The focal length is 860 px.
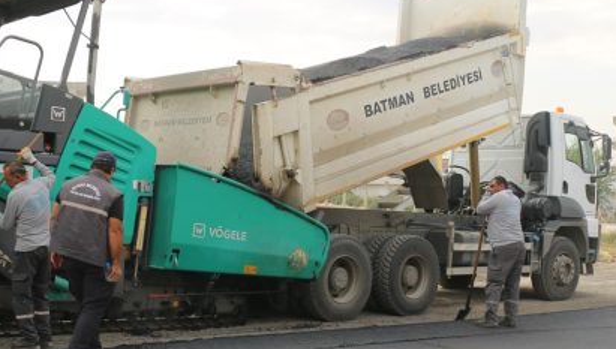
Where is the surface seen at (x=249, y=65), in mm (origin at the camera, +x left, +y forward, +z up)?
(561, 8209, 1047)

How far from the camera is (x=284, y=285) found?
843 cm

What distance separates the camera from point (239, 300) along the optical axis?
807 centimetres

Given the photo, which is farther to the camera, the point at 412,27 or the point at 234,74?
the point at 412,27

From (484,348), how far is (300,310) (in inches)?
75.2

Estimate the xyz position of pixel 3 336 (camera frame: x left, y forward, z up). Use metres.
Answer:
(2.40, 6.60, -1.28)

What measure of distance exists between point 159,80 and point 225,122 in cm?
117

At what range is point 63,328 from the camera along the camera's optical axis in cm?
703

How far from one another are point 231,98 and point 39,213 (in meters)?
2.64

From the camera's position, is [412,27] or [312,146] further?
[412,27]

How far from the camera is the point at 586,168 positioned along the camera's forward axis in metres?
12.4

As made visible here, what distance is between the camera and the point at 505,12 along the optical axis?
34.9 ft

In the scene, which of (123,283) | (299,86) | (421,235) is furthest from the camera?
(421,235)

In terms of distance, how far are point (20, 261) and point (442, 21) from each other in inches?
270

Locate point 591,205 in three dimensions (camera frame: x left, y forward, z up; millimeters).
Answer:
(-4055, 12476, -456)

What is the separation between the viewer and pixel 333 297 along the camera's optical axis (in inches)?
341

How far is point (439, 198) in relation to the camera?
10779 millimetres

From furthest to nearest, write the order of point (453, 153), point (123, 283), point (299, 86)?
point (453, 153)
point (299, 86)
point (123, 283)

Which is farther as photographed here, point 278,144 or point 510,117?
point 510,117

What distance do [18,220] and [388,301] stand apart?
170 inches

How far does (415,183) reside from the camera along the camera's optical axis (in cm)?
1087

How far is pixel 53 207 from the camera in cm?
639

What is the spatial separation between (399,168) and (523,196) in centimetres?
276
